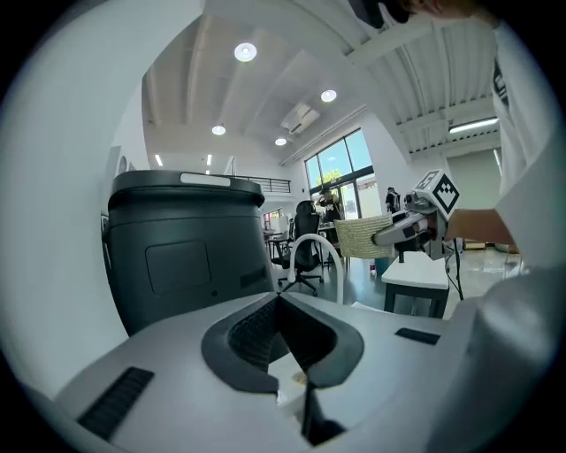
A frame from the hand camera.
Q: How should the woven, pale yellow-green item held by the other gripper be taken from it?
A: Hold it steady, then open the gripper.
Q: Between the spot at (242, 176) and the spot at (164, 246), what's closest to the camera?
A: Going with the spot at (164, 246).
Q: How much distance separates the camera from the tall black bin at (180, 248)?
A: Estimated at 0.9 ft.
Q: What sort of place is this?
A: A high-ceilinged indoor workspace
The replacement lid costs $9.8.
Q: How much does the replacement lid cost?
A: The replacement lid costs $9.8.
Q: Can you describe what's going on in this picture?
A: A wide-angle view from a gripper shows a large dark container on the left and another gripper on the right holding a woven, pale yellow-green item. Behind them is a bright, high-ceilinged room with an office chair, desks and tall windows. Part of a person can be seen at the top right.
